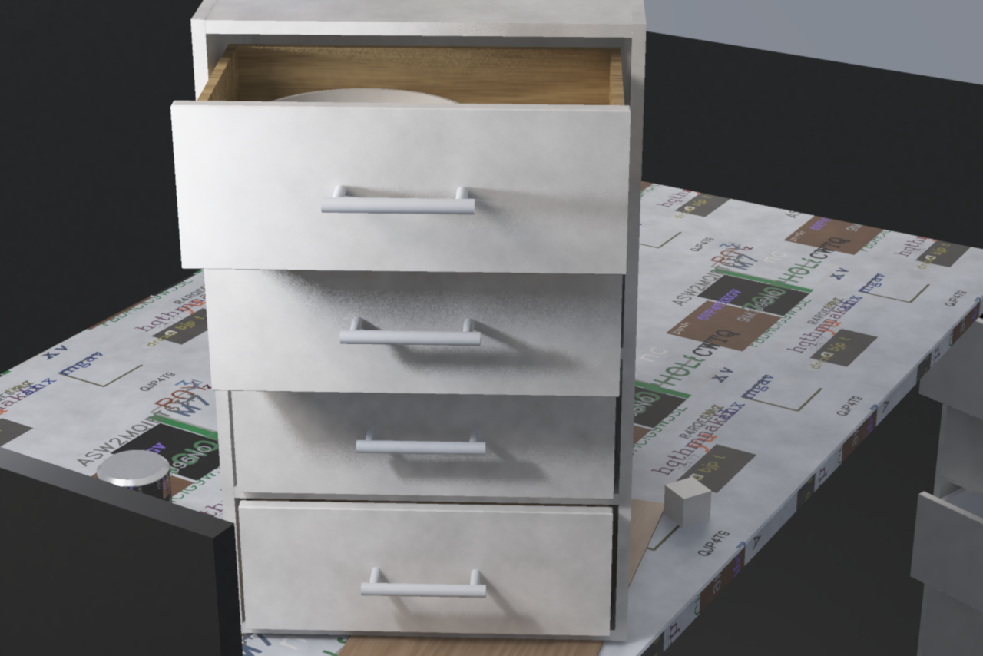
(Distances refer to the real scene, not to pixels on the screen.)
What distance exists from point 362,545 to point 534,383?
26.2 centimetres

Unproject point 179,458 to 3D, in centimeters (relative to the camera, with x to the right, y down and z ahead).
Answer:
(-32.8, 13.8, 209.7)

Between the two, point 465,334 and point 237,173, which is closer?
point 237,173

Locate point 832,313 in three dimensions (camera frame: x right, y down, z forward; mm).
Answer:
(416, -17, 2437)

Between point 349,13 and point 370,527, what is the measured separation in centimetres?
44.7

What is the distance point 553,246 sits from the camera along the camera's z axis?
1.435 meters

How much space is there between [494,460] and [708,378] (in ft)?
2.070

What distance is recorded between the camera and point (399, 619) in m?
1.763

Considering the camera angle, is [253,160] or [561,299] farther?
[561,299]

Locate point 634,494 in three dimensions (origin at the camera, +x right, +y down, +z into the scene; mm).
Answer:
(145, 169, 2026)

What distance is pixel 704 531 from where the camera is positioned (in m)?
1.957

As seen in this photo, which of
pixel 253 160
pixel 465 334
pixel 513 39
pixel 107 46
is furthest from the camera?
pixel 107 46

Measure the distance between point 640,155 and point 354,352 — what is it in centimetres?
27.6

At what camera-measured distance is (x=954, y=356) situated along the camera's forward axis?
8.831 feet

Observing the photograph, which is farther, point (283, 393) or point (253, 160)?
point (283, 393)

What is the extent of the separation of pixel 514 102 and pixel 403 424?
0.286 m

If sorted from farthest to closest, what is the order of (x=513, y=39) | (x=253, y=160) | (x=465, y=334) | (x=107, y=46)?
(x=107, y=46), (x=513, y=39), (x=465, y=334), (x=253, y=160)

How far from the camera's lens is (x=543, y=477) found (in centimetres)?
169.9

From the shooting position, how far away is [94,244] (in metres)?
4.920

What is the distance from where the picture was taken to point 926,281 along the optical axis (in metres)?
2.528

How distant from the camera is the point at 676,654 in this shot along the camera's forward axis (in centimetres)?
327.5

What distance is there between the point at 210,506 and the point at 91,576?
795 millimetres

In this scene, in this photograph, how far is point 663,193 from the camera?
9.245ft
